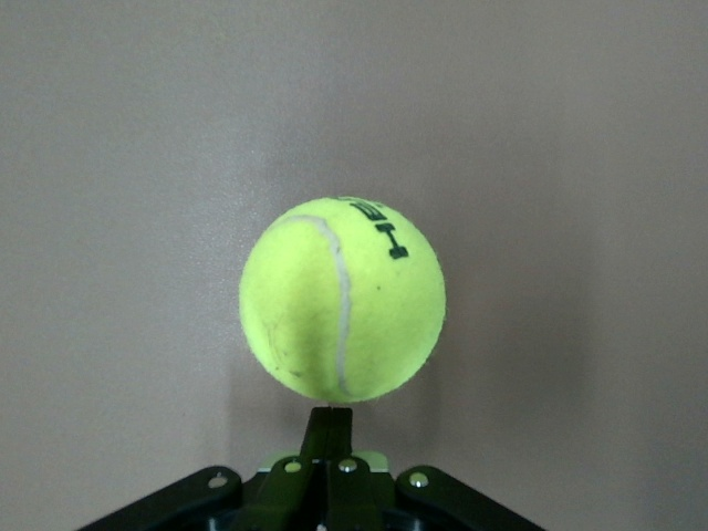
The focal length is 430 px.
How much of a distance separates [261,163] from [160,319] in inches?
2.94

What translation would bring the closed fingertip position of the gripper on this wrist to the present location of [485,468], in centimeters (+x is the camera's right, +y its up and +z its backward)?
(6.3, -2.0, -1.2)

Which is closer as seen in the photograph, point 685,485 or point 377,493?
point 377,493

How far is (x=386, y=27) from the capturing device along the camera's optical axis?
0.563 ft

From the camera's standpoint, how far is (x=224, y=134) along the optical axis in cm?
17.1

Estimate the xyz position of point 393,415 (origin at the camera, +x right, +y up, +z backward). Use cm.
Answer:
(1.5, -5.9, -17.5)

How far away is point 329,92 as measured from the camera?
0.172 m

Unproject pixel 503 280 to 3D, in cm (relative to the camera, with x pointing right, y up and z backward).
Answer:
(6.0, -0.4, -17.5)

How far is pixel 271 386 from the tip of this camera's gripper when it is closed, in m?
0.030

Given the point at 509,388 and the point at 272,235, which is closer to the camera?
the point at 272,235

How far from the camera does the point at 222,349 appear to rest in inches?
6.81

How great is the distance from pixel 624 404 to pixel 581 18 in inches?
6.31

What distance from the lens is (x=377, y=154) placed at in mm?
173

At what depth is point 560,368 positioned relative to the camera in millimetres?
176

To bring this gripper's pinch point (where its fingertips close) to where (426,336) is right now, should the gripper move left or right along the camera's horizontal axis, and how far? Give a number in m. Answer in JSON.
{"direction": "right", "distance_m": 0.031}

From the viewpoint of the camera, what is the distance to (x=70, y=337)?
0.171m

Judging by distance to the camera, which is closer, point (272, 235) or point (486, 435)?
point (272, 235)

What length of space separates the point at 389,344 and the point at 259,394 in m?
0.080

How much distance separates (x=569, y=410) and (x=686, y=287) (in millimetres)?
71

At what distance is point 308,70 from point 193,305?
0.105 meters

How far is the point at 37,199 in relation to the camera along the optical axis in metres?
0.170

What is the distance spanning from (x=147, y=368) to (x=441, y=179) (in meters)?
0.142

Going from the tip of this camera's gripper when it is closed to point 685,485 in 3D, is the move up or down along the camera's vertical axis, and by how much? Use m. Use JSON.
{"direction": "down", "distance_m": 0.028}

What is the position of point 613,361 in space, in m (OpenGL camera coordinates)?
(0.106, -0.038, -0.177)

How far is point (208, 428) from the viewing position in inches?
6.83
